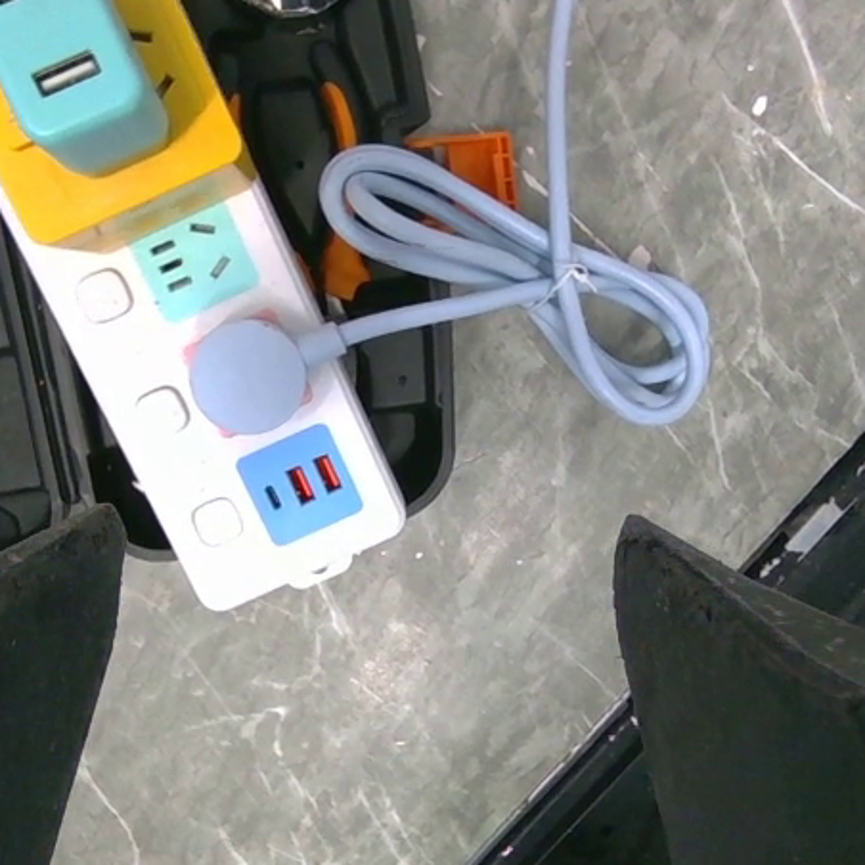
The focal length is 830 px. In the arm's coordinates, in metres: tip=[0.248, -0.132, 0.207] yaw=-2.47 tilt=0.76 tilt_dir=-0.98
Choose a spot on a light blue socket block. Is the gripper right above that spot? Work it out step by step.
Light blue socket block: pixel (96, 123)
Going straight down, the gripper lands at: (356, 428)
Offset right in the picture ≈ -0.053 m
Offset up in the picture ≈ 0.075 m
Picture right, in the arm's axes = (cos(yaw), sin(yaw)) = (cos(-2.47), sin(-2.47)) = (-0.783, -0.622)
Picture up, in the arm's axes = (-sin(yaw), cos(yaw)) = (0.622, -0.783)
Move = offset right × picture right + offset up × picture up = -0.053 × (-0.783, -0.622) + 0.075 × (0.622, -0.783) = (0.088, -0.026) m
Goal = tip + move = (0.248, -0.132) + (0.088, -0.026) = (0.336, -0.158) m
Length of the move = √(0.088² + (-0.026)²) = 0.092 m
Lined up (within 0.02 m)? 0.092 ≥ 0.02, so no
